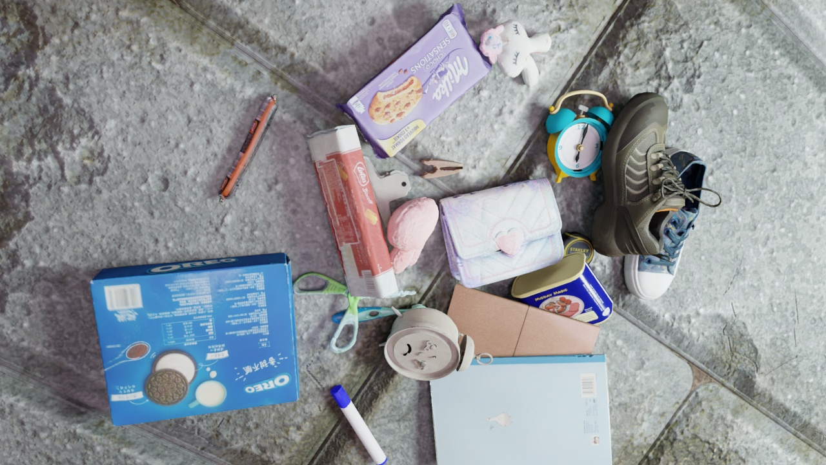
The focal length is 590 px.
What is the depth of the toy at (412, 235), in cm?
79.2
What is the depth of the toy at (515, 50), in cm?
78.2
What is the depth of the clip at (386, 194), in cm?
80.9
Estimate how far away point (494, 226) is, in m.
0.80
